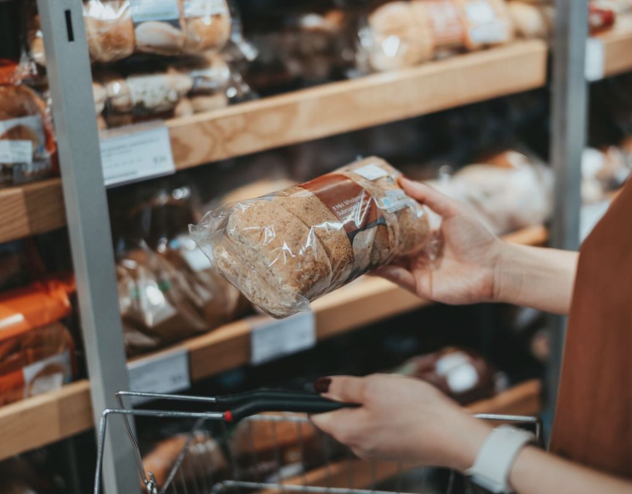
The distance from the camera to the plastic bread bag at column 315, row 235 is 1.20 meters.
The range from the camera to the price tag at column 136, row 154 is 1.39 meters.
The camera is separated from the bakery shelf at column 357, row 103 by 1.57 meters.
